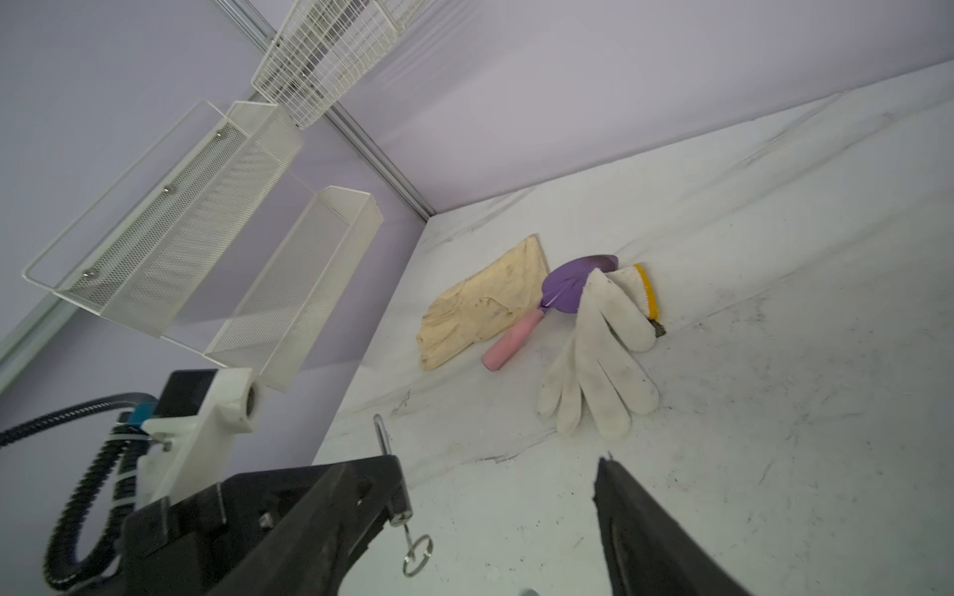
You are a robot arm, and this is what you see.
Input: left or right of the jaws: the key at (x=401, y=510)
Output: left
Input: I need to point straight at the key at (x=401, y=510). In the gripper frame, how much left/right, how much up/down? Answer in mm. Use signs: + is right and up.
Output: [-36, -94]
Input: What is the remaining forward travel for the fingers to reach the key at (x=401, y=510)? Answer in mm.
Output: 49
